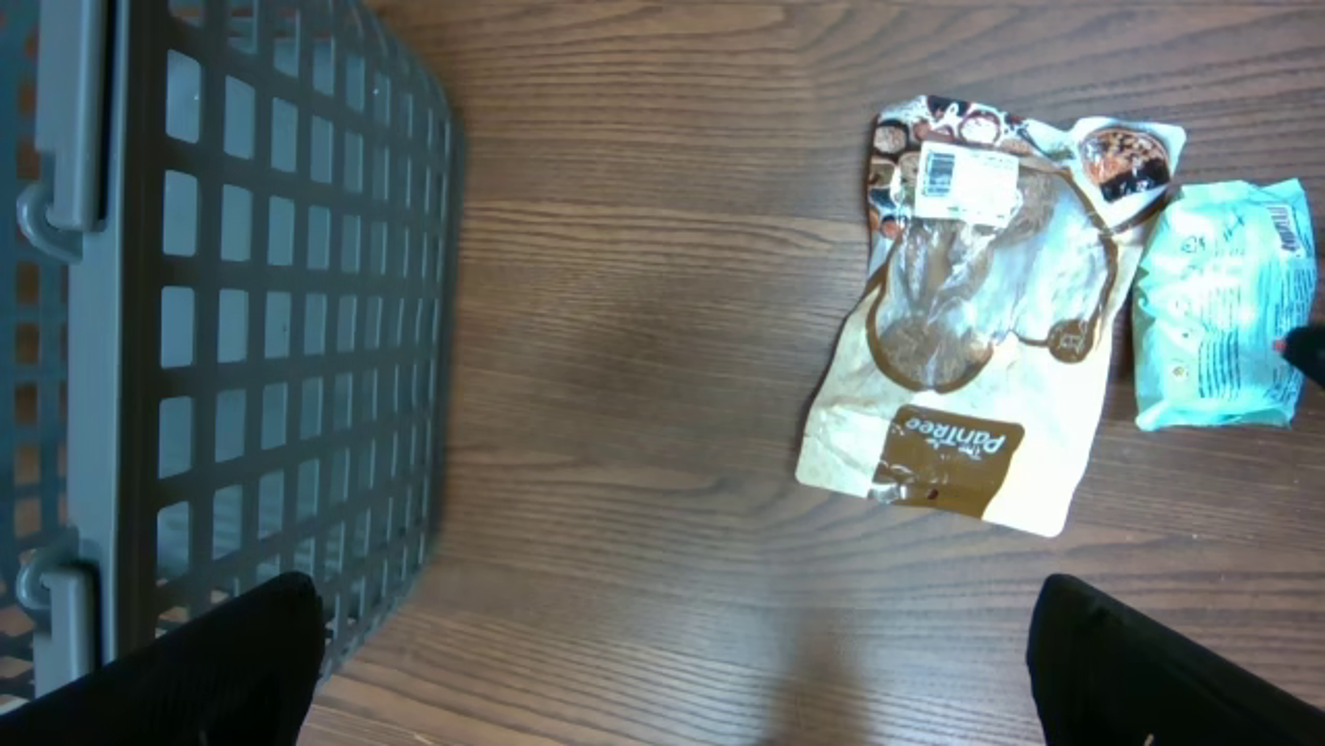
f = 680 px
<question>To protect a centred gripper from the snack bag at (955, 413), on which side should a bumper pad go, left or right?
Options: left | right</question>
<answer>right</answer>
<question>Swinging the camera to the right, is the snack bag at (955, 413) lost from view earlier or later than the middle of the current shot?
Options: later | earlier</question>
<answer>later</answer>
